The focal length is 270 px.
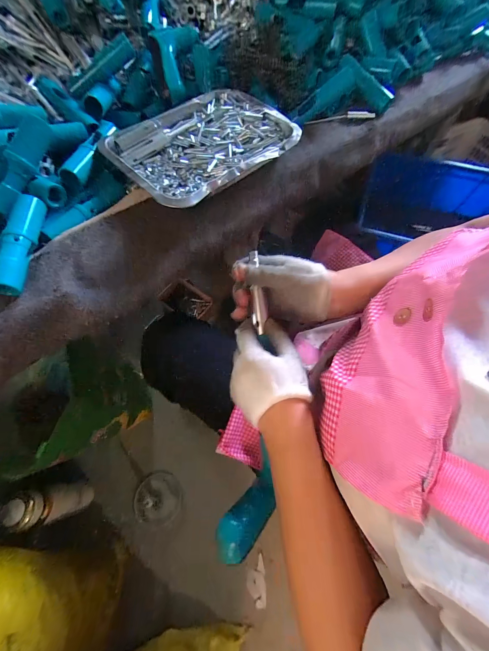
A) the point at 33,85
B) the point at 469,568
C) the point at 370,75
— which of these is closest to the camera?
the point at 469,568

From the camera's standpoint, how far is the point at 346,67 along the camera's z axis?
0.446m

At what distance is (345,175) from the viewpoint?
0.487 m

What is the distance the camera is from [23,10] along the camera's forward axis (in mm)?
418

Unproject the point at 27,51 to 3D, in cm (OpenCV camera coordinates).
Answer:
(-34.5, -43.7, 42.2)

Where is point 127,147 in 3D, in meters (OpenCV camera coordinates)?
(-0.161, -0.245, 0.365)

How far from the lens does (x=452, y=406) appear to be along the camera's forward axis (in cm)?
15.5

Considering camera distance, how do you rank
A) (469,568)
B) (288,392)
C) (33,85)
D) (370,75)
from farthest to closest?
(370,75), (33,85), (288,392), (469,568)

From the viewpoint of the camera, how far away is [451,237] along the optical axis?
0.887 feet

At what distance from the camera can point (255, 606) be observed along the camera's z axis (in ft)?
2.075

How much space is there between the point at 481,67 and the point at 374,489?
937 mm

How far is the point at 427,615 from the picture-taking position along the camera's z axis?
0.141 meters

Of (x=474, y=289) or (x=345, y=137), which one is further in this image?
(x=345, y=137)

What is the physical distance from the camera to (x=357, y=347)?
249 millimetres

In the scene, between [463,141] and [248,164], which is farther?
[463,141]

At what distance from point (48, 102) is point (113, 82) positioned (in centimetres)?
11.4

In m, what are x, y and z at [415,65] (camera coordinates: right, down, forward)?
(0.325, -0.495, 0.505)

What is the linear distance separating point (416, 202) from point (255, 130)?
60.7cm

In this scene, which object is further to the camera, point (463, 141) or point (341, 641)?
point (463, 141)

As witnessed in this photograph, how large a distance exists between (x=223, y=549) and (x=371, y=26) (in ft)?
2.700

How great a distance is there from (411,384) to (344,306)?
0.142 meters

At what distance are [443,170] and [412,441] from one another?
33.16 inches

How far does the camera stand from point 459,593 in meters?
0.115
